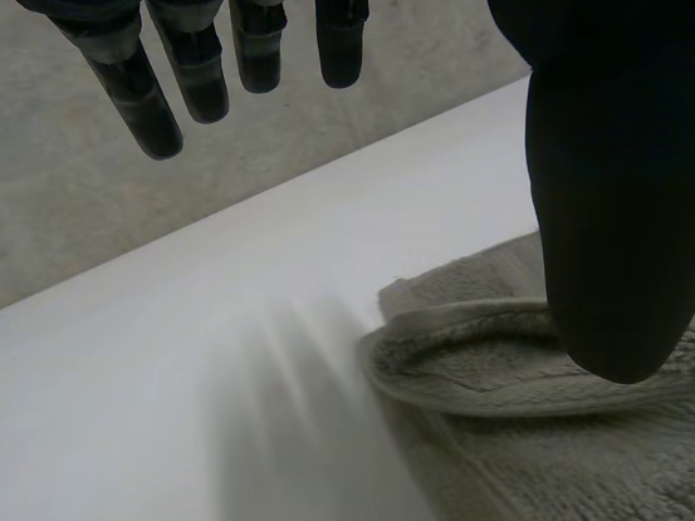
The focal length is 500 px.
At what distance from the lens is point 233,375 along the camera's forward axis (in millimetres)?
295

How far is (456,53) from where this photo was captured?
0.68m

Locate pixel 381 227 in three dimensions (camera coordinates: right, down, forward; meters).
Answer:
(0.028, -0.027, 0.407)

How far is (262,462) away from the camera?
0.741ft

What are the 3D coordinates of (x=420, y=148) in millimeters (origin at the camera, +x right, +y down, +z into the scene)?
(85, -129, 572)

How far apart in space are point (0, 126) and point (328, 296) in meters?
0.44

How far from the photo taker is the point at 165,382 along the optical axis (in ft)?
1.03

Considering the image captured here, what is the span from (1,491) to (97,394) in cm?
7.3

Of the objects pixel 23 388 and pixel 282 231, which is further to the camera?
pixel 282 231

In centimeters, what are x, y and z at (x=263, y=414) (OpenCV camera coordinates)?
(-4.4, 8.0, 25.5)

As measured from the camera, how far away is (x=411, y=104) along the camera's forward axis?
2.224 feet

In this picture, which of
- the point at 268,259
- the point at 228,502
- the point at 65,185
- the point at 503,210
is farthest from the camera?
the point at 65,185

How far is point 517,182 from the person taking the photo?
39.4cm

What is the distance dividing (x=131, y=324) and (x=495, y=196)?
31.5 cm

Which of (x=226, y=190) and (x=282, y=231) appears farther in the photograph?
(x=226, y=190)

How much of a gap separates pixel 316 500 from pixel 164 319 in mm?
248

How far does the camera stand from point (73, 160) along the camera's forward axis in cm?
56.7

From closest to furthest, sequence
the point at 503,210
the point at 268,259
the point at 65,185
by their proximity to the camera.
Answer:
the point at 503,210 → the point at 268,259 → the point at 65,185

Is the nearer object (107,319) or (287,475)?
(287,475)

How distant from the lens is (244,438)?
24.3 centimetres

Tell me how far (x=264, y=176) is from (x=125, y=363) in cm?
34.3

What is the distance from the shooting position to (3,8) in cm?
50.6

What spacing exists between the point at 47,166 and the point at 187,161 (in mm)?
151
